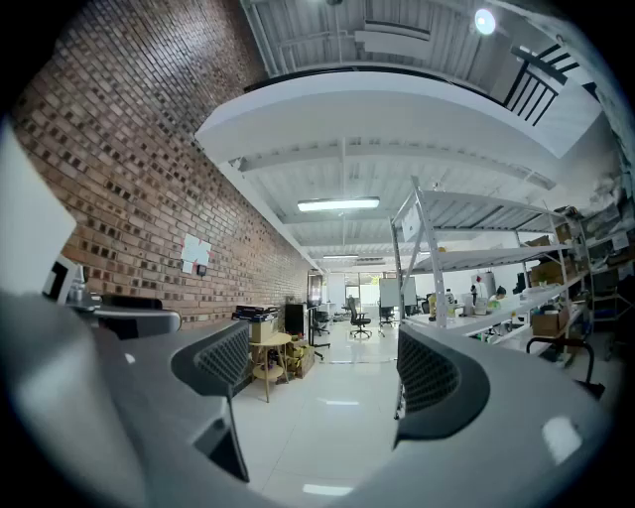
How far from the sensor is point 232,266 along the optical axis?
157.5 centimetres

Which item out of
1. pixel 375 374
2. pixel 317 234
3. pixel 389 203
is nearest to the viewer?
pixel 375 374

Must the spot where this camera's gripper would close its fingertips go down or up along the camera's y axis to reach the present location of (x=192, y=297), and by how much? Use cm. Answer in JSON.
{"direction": "down", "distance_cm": 32.8}

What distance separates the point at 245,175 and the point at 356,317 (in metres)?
4.339

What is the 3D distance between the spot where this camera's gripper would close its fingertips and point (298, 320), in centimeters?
313.0

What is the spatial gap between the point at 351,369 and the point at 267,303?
70.66 inches

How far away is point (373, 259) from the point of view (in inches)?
195.10

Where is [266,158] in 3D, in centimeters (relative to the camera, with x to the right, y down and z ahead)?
(-66.7, -118.7, 166.0)

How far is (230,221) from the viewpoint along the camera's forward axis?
1.551 meters

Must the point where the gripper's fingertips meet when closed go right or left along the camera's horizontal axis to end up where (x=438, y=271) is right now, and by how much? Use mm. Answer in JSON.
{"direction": "right", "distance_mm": 655}

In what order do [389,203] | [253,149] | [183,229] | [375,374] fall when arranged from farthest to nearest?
[389,203]
[375,374]
[253,149]
[183,229]

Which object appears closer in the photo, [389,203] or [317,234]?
[389,203]

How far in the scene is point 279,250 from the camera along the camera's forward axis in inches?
114.06

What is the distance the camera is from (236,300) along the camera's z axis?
5.227 feet

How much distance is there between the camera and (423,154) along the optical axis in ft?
4.491

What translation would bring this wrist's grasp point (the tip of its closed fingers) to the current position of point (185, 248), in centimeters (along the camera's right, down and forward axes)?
(-108.3, -8.3, 87.6)

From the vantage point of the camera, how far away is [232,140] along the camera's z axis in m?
1.065

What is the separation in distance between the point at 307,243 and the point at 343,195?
232.6 centimetres

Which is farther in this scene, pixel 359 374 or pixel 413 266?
pixel 359 374

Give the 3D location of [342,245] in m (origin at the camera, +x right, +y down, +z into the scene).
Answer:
(0.660, -0.187, 4.185)

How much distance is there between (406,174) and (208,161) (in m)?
2.430

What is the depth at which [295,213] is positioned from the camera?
10.107ft

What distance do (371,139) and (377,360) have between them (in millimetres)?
3480

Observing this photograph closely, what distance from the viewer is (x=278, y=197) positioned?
2.523 metres

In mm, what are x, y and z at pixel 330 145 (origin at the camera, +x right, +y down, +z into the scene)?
(134, -1239, 1524)

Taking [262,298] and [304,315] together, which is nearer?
[262,298]

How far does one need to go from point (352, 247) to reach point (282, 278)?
108.62 inches
